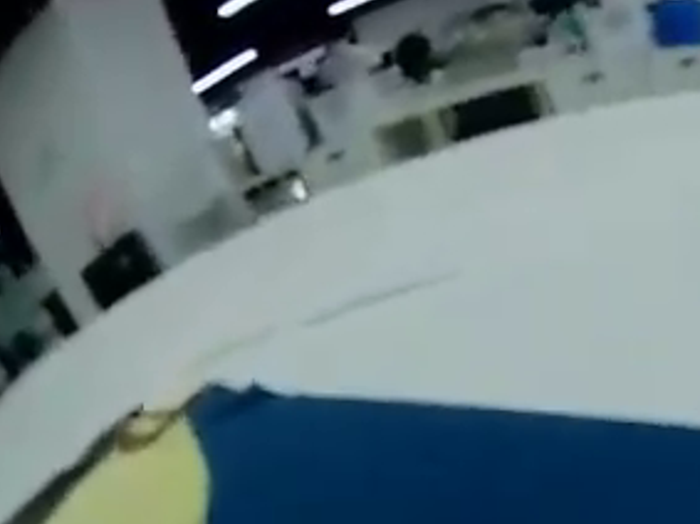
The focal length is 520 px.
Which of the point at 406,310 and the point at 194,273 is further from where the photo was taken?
the point at 194,273

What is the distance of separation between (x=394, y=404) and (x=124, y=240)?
8.975 feet

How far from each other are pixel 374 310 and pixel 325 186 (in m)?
2.112

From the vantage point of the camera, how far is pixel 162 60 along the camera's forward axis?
3196 millimetres

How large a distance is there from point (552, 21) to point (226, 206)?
167.67 inches

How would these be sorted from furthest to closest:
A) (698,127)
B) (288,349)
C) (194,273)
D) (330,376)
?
(194,273) → (698,127) → (288,349) → (330,376)

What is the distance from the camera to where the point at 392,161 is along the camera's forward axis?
249.7cm

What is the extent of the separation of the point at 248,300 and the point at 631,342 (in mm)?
500

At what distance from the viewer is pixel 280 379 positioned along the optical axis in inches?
15.95

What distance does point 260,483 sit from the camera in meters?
0.288

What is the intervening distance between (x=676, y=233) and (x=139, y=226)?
286.2 centimetres

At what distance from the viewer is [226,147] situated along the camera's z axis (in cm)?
275.8

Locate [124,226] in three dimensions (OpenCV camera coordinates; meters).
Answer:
(-1.289, -0.281, 2.774)

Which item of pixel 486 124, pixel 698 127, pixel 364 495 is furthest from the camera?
pixel 486 124

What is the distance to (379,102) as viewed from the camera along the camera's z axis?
257.1 centimetres

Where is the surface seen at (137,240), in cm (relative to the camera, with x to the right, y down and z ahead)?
(-120.1, -19.0, 276.0)

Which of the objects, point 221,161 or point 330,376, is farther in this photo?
point 221,161

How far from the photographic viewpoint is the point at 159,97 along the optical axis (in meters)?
3.112

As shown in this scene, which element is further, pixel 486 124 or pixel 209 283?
pixel 486 124

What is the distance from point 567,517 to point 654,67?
2.238 meters

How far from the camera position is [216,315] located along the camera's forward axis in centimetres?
68.5

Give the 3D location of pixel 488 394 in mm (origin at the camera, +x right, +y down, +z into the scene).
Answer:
(73, 70, 260)

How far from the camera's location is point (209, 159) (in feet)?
8.878
